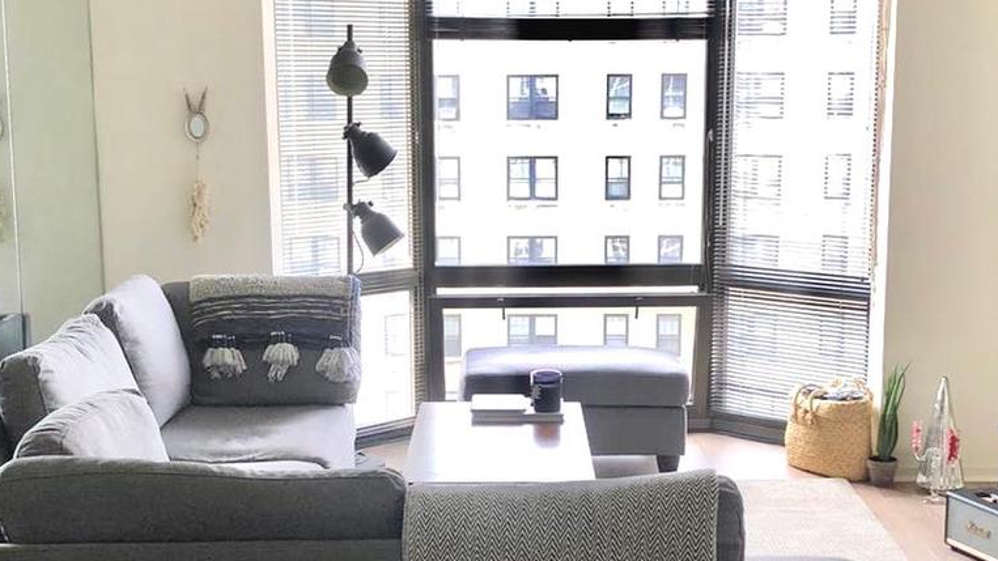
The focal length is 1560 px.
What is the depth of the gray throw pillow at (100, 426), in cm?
356.2
